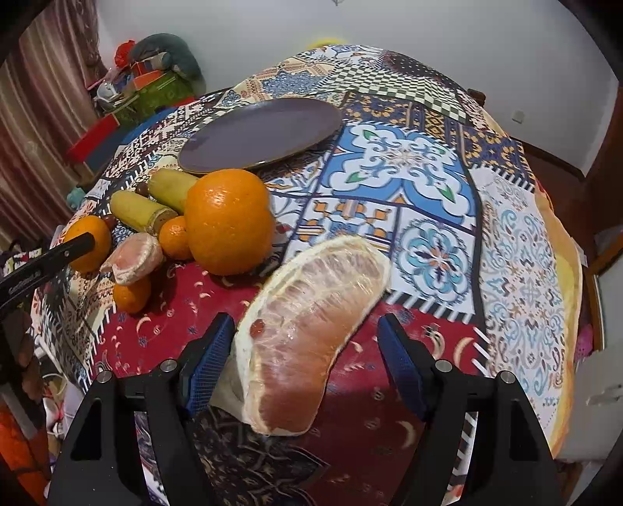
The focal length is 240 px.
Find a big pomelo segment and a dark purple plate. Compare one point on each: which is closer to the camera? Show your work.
Big pomelo segment: pixel (311, 334), depth: about 10.7 cm
Dark purple plate: pixel (261, 134), depth: about 25.6 cm
Compare the depths: 10.7 < 25.6
Closer to the camera: big pomelo segment
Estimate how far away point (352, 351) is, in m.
0.111
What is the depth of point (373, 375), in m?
0.103
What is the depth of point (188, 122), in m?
0.319
